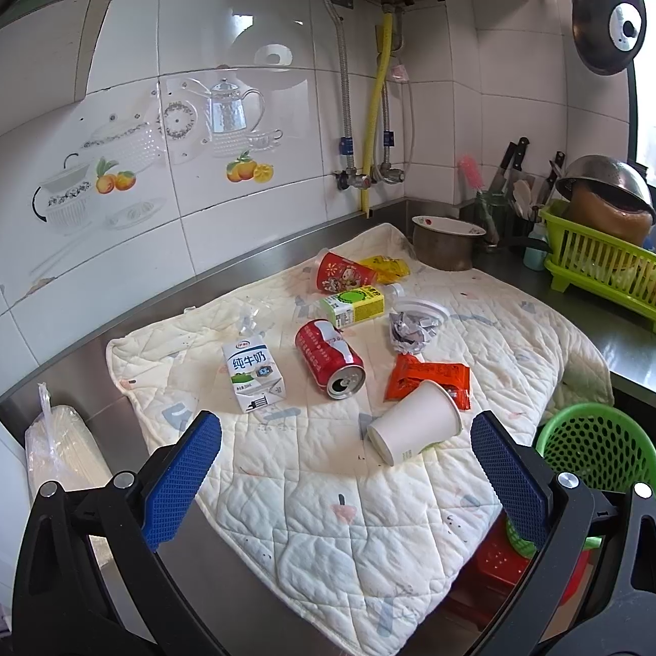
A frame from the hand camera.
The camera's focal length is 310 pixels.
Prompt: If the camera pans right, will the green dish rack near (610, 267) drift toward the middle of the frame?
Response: yes

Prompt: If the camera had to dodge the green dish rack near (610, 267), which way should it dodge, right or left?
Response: left

